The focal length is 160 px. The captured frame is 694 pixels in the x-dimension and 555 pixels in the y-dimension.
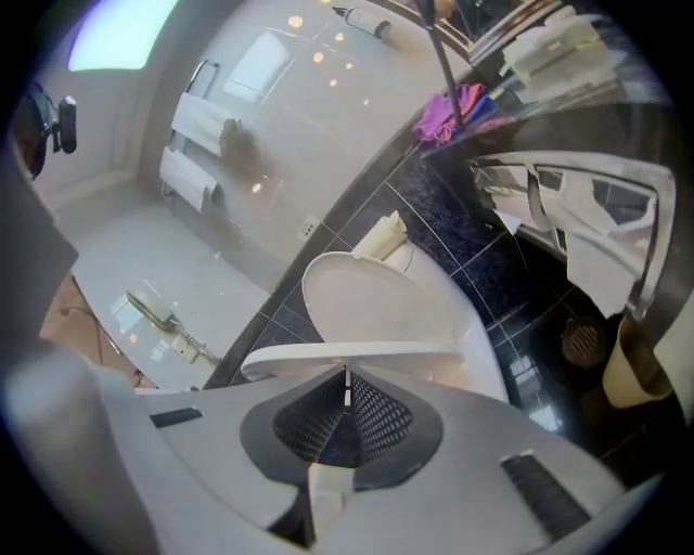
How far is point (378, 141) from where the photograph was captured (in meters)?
0.373

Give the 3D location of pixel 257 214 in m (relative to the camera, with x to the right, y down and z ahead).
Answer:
(-0.340, -0.254, 0.541)

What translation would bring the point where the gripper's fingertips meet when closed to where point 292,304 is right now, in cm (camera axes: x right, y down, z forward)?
(-26.8, 5.4, 66.6)

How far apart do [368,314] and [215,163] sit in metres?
0.774

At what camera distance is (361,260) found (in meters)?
0.363

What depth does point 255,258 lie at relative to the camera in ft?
2.154

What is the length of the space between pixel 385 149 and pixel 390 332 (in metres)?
0.511

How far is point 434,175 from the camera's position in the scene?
398mm

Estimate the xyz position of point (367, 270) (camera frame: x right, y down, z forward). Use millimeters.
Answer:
(42, -27, 374)

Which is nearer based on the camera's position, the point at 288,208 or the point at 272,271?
the point at 288,208

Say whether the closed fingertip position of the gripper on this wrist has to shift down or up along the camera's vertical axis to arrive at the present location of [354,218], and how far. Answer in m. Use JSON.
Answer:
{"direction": "up", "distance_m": 0.259}

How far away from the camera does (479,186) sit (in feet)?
0.833

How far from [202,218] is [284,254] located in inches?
17.85

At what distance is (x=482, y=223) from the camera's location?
44.2 cm

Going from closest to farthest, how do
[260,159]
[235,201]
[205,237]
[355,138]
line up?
[355,138], [260,159], [235,201], [205,237]

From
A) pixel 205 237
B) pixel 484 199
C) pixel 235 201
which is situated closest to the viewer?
pixel 484 199

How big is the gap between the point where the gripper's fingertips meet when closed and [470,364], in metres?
0.424

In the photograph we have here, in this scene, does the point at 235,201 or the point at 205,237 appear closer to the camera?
the point at 235,201

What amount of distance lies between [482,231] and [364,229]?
1.326 feet

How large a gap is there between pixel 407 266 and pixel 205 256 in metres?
0.856

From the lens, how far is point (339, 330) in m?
0.479

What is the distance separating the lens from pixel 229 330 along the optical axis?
540 mm

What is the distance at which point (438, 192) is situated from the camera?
423mm

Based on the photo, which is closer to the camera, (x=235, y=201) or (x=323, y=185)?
(x=323, y=185)

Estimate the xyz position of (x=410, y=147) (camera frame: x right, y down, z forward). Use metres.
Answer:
(0.173, -0.376, 0.369)

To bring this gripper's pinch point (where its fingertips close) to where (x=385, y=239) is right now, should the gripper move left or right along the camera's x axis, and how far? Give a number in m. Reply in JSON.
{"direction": "right", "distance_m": 0.107}

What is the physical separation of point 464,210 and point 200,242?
1.122m
